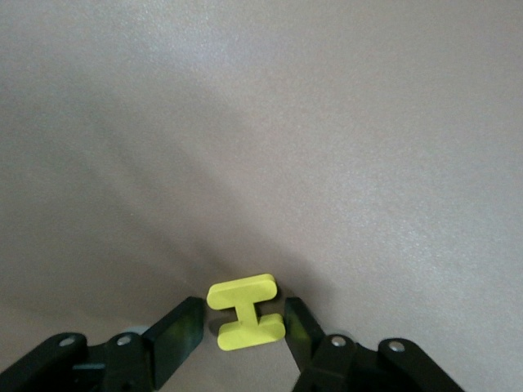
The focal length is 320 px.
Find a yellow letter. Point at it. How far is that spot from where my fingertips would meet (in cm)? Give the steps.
Where the fingertips would meet: at (244, 319), depth ≈ 16.4 cm
Yellow letter: at (245, 313), depth ≈ 14.2 cm
Ahead = object depth - fingertip depth = 14.2 - 16.4 = -2.2 cm
Right of the fingertips ≈ 0.2 cm
Down from the fingertips ≈ -1.1 cm
Distance = sqrt(ahead^2 + right^2 + down^2) = sqrt((-2.2)^2 + 0.2^2 + (-1.1)^2) = 2.5 cm
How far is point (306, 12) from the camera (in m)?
0.136
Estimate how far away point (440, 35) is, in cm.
13.8
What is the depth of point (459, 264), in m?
0.150
